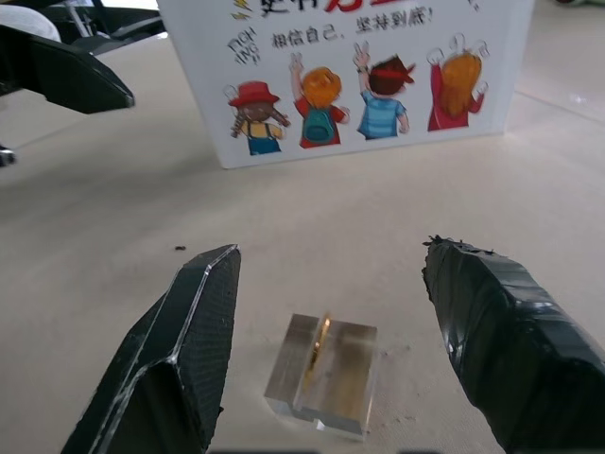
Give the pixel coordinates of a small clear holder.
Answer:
(326,375)

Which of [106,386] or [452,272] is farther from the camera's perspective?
[452,272]

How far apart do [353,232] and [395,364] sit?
0.223 ft

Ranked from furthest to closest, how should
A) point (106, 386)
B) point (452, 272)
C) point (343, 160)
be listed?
point (343, 160) → point (452, 272) → point (106, 386)

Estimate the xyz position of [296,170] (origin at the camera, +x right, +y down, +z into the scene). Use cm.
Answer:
(-0.1, -3.3, 22.4)

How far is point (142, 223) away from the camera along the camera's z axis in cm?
21.5

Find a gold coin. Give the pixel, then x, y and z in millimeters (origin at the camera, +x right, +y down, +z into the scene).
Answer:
[320, 341], at (8, 38, 125)

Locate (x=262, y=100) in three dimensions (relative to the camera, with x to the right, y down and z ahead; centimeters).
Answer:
(-1.9, -6.8, 20.2)

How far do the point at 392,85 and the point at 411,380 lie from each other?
0.462ft

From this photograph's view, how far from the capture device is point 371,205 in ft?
0.632

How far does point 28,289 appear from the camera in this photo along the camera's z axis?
191mm

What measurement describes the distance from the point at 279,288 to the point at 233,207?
0.220ft

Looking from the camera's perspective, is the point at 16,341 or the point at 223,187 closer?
the point at 16,341

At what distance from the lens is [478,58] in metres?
0.180

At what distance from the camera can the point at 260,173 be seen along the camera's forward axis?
22.9 cm

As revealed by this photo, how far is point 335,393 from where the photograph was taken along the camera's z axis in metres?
0.112

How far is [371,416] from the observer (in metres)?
0.124

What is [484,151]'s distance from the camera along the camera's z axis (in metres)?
0.206

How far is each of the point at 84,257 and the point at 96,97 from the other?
8.6cm
